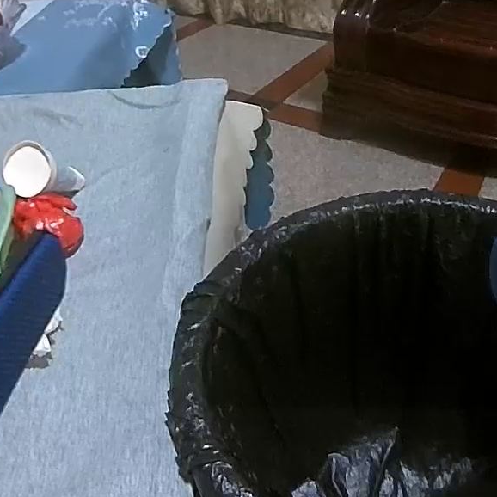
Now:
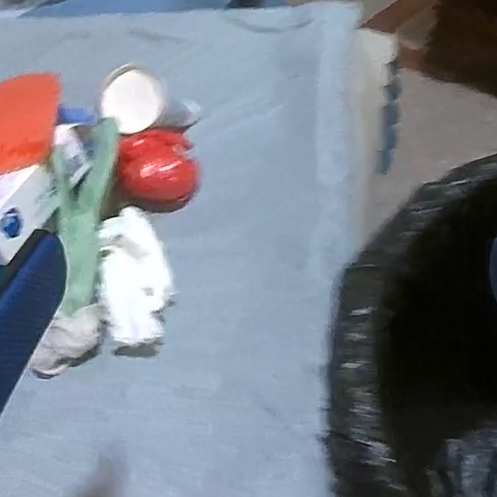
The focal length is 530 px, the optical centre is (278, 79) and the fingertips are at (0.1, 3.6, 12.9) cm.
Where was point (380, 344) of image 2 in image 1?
[210, 353]
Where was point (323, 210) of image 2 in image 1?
[174, 255]
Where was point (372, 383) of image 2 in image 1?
[198, 378]
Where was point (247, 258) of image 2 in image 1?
[119, 294]
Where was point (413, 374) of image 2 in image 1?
[296, 398]
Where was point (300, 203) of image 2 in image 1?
[161, 252]
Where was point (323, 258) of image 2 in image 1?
[173, 291]
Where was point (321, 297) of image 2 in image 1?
[169, 320]
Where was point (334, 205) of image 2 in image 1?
[184, 253]
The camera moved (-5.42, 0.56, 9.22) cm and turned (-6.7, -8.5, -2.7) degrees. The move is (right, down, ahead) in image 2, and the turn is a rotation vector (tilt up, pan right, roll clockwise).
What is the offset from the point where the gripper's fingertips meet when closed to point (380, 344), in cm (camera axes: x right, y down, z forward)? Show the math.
Match in image 1: (210, 353)
Lens distortion: too large to triangulate
Estimated depth: about 23.8 cm
Right of the camera: about 5.1 cm
Down from the camera: about 13.2 cm
Offset = (right, down, depth) - fingertips = (5.1, 13.2, 23.8) - (0.1, 3.6, 12.9) = (5.0, 9.6, 10.9) cm
Is that point where the fingertips would close? no
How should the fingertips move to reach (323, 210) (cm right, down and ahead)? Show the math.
Match in image 1: (174, 255)
Lens distortion: too large to triangulate
Estimated depth: about 32.7 cm
Right of the camera: about 2.9 cm
Down from the camera: about 8.2 cm
Offset = (right, down, depth) - fingertips = (2.9, 8.2, 32.7) - (0.1, 3.6, 12.9) = (2.8, 4.6, 19.8) cm
Is that point where the fingertips would close? no
